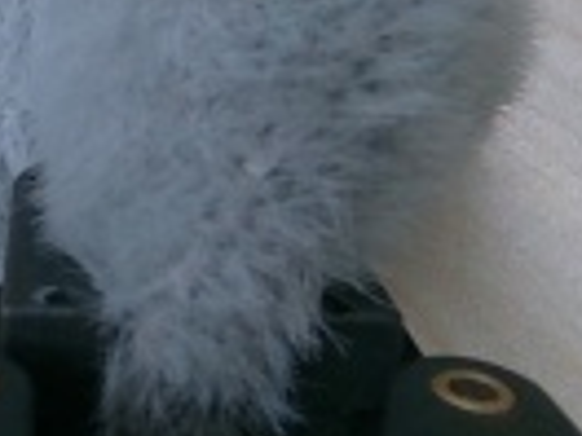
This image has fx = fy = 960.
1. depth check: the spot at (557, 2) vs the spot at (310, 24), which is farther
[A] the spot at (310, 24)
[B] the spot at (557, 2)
B
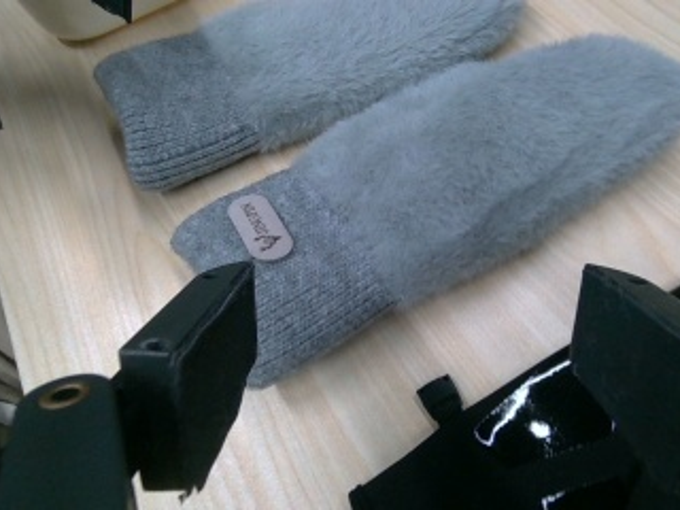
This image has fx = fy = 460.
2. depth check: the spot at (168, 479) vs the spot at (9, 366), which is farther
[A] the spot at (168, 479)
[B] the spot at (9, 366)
B
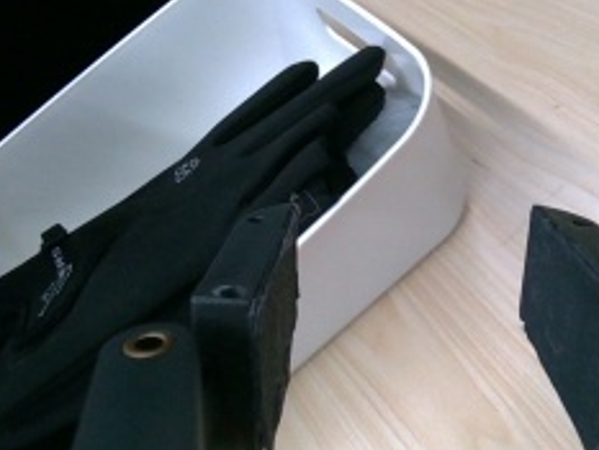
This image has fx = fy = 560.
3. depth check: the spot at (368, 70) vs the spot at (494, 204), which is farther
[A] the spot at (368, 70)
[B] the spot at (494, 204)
B
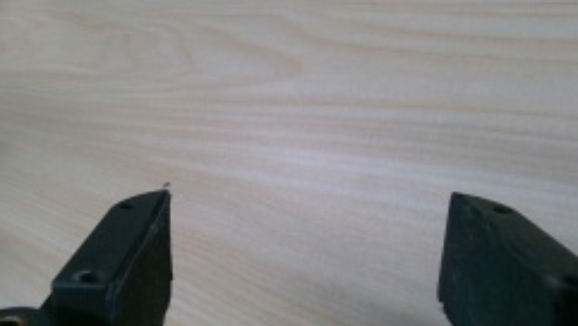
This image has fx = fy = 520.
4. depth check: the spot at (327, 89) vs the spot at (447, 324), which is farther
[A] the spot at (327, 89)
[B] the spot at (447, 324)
A
